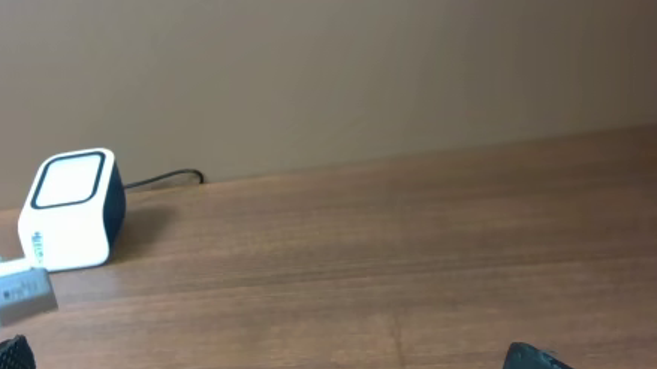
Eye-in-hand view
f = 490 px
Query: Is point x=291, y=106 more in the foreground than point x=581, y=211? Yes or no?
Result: No
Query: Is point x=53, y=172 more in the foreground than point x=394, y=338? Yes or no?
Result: No
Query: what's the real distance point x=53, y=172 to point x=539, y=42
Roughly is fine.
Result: 58 cm
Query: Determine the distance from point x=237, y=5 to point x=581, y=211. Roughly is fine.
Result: 41 cm
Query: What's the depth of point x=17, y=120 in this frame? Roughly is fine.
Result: 57 cm
